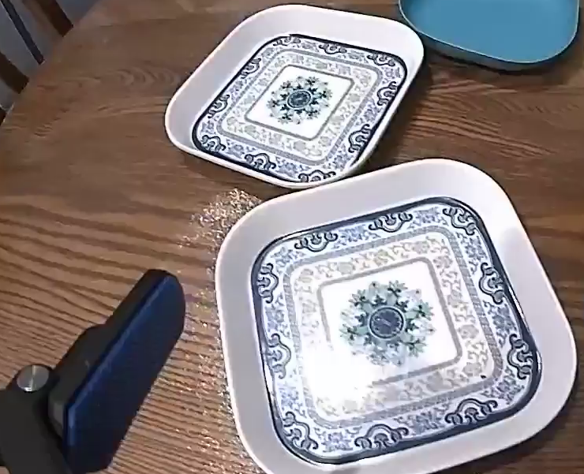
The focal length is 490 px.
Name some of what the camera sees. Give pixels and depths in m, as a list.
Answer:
- table (91, 188): 0.322 m
- blue dish (489, 7): 0.313 m

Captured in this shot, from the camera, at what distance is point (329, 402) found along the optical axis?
21.4 centimetres

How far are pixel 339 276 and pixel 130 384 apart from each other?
0.161m

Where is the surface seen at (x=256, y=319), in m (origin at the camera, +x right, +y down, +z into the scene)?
(-0.019, 0.042, 0.243)

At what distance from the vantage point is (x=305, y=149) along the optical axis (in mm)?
288

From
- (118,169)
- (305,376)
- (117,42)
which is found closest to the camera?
(305,376)

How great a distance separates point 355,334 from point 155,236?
135mm

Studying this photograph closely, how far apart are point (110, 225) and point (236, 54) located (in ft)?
0.507

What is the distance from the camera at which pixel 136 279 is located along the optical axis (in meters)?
0.276

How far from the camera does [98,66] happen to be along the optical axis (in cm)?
40.2

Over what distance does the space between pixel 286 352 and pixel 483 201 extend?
12.4 cm

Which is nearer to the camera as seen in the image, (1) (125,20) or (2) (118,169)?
(2) (118,169)

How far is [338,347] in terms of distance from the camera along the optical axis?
8.90 inches

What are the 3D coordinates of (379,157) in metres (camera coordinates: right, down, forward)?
(0.051, -0.046, 0.276)

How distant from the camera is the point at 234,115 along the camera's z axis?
318mm

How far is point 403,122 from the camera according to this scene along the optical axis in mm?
283

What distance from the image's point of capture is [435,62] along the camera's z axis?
303mm
